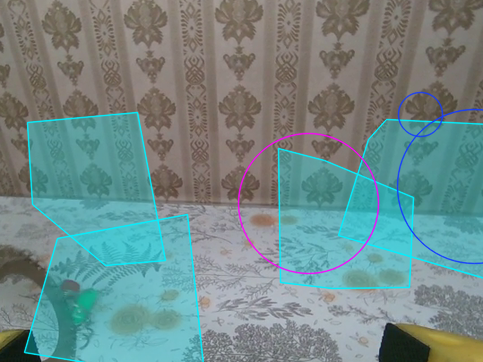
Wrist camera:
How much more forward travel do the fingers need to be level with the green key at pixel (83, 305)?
25.1 centimeters
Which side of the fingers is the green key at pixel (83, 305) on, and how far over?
left 14.0 centimeters
